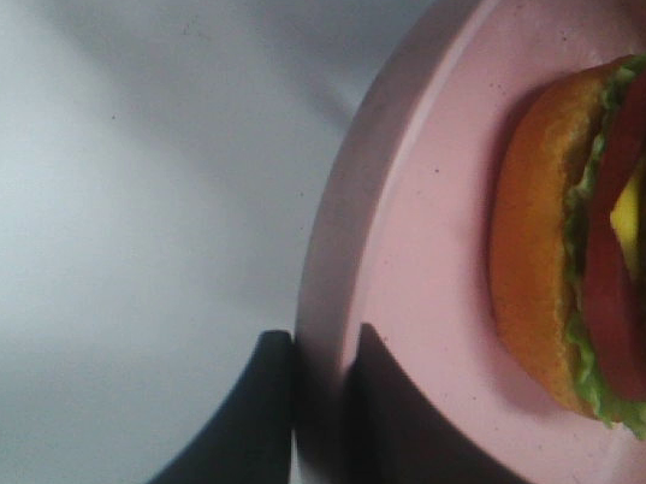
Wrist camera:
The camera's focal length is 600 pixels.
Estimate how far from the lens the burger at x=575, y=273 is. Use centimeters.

The burger at x=575, y=273 sits about 14.7 centimeters away.

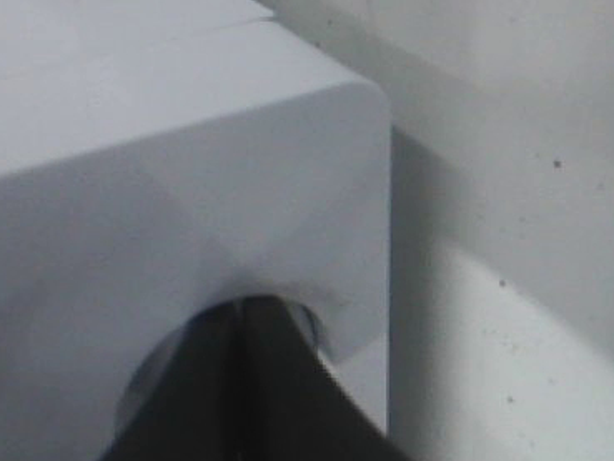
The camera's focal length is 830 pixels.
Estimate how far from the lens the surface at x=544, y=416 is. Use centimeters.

The surface at x=544, y=416 sits about 13.1 centimeters away.

